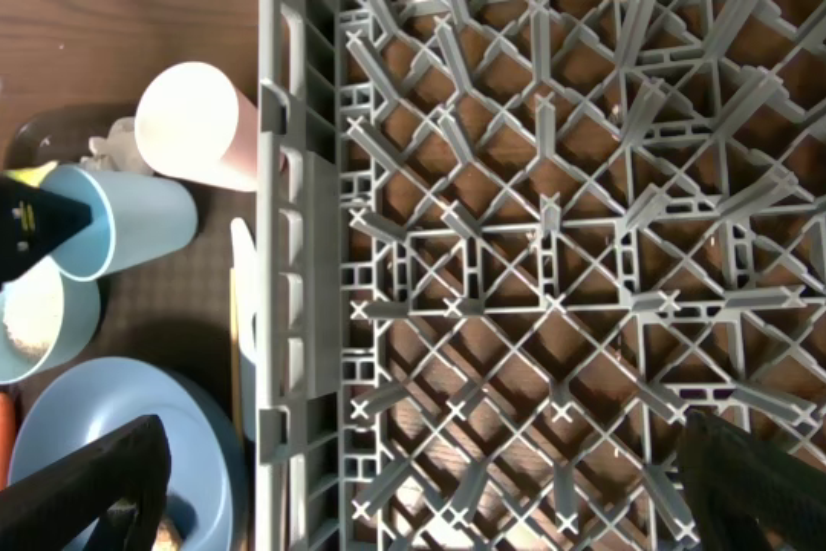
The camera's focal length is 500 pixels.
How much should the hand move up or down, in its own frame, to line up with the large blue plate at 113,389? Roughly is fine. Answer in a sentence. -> It's 17 cm down.
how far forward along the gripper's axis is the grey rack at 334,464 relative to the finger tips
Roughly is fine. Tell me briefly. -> 19 cm in the pointing direction.
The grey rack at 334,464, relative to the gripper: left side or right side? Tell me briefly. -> Left, as far as I can tell.
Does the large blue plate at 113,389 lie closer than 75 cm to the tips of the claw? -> Yes.
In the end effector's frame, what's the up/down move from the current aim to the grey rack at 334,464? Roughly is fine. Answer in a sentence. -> Offset is 20 cm down.
